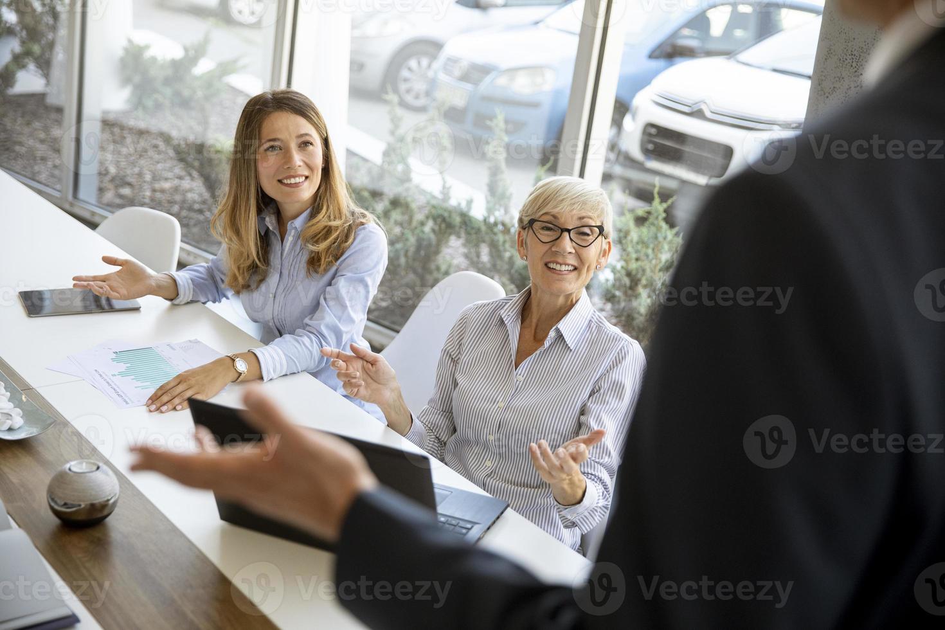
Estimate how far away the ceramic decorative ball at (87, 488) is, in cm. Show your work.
Opposite edges: (46, 492), (120, 492)
Actual size ≈ 13.0 cm
Size in the image = 120 − 46 = 74 px
Focal length ≈ 810 px
Depth = focal length × actual size / size in the image = 810 × 13.0 / 74 = 142.3 cm
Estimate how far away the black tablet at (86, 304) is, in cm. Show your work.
Opposite edges: (23, 308), (137, 300)
Actual size ≈ 36.3 cm
Size in the image = √((137 − 23)² + (308 − 300)²) = 114 px
Depth = focal length × actual size / size in the image = 810 × 36.3 / 114 = 257.9 cm
